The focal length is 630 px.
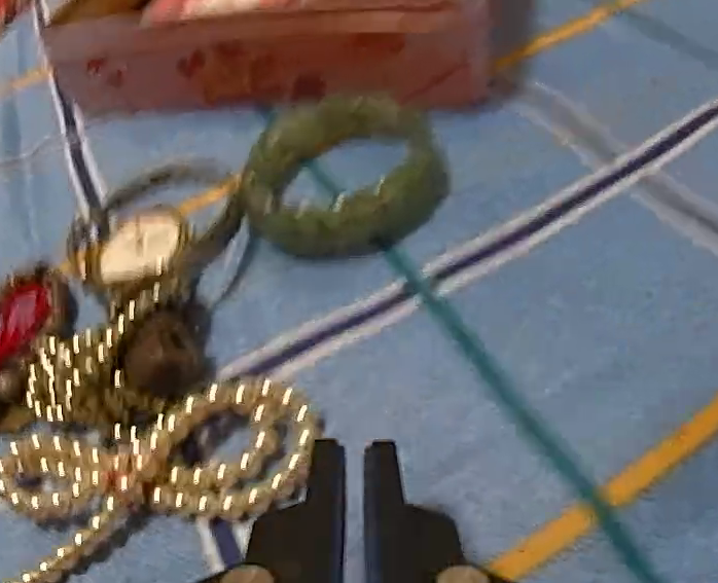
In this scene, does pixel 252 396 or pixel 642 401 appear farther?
pixel 252 396

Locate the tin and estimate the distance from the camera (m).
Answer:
(283, 68), 0.225 m

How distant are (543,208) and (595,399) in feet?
0.21

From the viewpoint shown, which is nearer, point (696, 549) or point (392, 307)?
point (696, 549)

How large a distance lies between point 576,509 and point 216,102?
203 millimetres

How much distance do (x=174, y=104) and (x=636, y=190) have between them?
0.609 ft

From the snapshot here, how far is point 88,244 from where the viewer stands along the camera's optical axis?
21.2 cm

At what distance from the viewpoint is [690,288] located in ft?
0.50

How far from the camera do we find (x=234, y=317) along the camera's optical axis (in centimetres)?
18.0

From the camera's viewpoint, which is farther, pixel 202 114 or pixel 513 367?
pixel 202 114

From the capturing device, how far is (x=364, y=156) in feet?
0.70

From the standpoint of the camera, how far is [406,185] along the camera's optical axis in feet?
0.60

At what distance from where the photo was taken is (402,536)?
3.46 inches

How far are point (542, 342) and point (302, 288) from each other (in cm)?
7.0

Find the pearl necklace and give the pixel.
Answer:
(180,453)

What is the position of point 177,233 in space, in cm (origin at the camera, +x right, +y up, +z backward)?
(-5.8, 1.8, -19.4)

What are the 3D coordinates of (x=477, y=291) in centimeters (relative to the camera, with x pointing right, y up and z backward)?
(3.2, 0.0, -16.9)

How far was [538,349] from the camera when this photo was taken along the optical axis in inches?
6.06

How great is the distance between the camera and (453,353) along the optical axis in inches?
6.27
